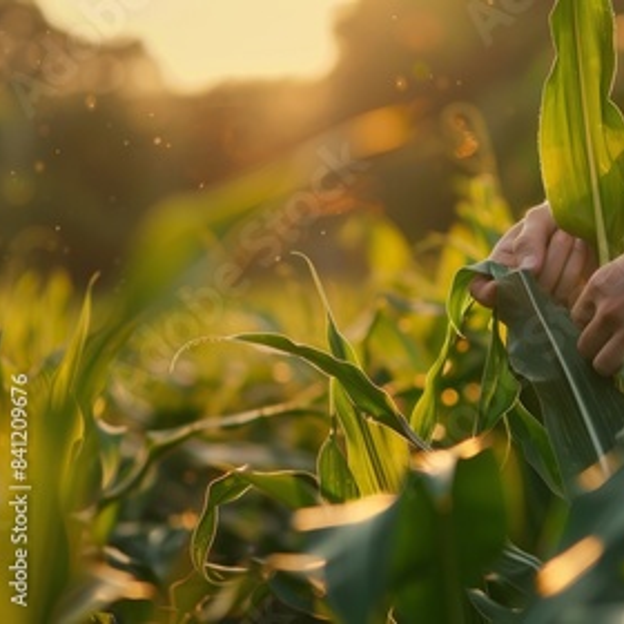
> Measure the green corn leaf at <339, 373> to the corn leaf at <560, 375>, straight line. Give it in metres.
0.17 m
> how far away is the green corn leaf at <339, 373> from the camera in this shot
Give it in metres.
1.94 m
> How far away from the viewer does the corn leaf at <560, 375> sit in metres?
2.02 m
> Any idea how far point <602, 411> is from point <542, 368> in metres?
0.06 m
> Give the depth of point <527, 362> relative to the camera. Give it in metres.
2.02 m
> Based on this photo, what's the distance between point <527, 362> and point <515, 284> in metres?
0.06 m
